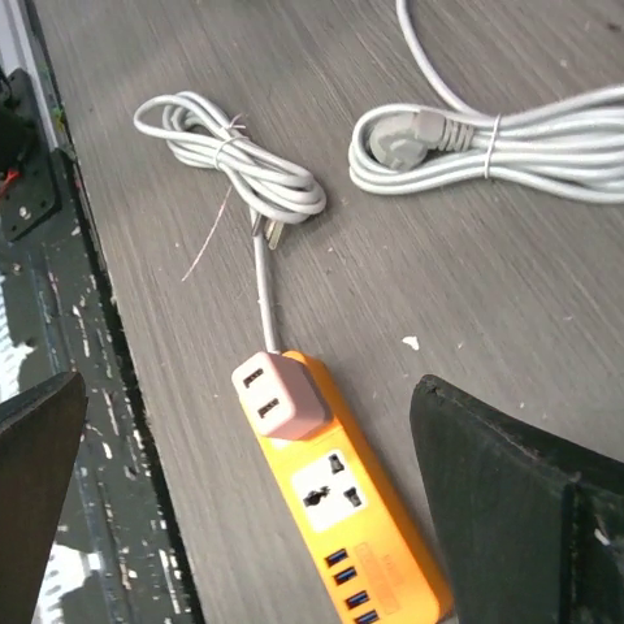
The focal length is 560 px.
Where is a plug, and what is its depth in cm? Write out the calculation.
Location: (286, 410)
Opposite edges: (256, 354), (302, 439)
Size in the image = √((302 − 256)² + (439 − 354)²) = 97 px
Actual size ≈ 4.9 cm
Distance from the camera = focal length × actual size ÷ size in the image = 560 × 4.9 ÷ 97 = 28.3 cm
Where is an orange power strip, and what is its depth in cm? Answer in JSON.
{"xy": [381, 575], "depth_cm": 27.6}
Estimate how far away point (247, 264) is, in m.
0.398
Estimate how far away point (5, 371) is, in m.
0.493
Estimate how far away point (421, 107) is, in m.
0.326
